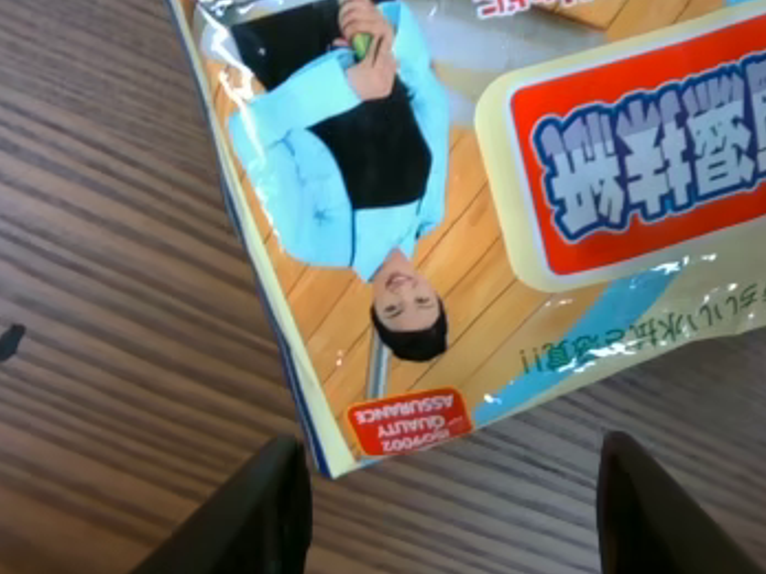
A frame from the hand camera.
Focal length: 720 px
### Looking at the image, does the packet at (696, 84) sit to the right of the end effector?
Yes

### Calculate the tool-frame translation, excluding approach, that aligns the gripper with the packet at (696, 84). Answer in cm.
To line the gripper up with the packet at (696, 84) in its own frame, it should move 5.1 centimetres right and 3.2 centimetres up.

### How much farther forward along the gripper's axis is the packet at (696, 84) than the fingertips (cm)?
The approach depth from the fingertips to the packet at (696, 84) is about 7.6 centimetres.

